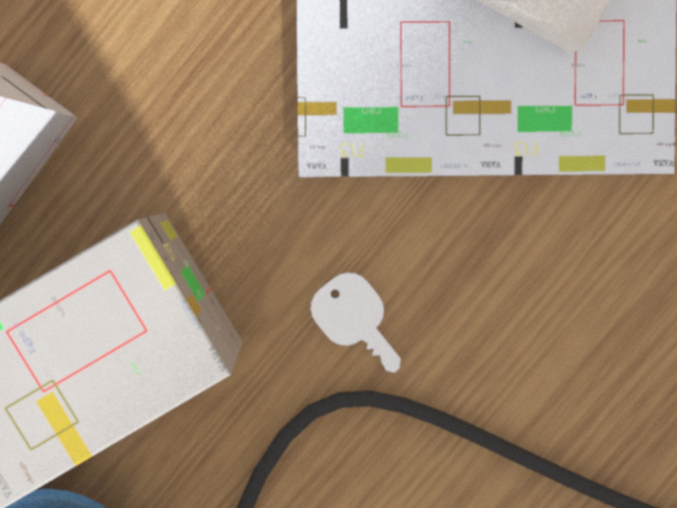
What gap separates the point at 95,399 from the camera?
0.373 metres

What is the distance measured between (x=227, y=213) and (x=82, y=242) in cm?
6.3

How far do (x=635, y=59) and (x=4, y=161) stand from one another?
0.830 feet

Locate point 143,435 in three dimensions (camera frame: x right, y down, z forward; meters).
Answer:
(-0.084, 0.078, 0.451)

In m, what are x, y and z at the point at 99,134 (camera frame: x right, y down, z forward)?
(-0.100, -0.050, 0.441)

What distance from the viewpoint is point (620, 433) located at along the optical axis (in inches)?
18.00

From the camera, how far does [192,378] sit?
1.227 ft

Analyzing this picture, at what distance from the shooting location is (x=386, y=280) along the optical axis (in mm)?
449

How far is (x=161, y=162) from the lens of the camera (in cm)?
44.3

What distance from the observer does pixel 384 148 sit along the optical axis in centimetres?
43.2

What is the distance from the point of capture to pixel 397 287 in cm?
45.0

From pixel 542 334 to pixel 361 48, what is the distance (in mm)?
144

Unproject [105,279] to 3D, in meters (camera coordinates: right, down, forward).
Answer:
(-0.082, 0.009, 0.370)

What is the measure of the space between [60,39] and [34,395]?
155 mm

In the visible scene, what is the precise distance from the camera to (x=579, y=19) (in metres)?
0.408

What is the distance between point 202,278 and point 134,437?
7.6 centimetres

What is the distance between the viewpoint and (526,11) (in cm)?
40.8

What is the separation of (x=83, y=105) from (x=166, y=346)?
4.93 inches
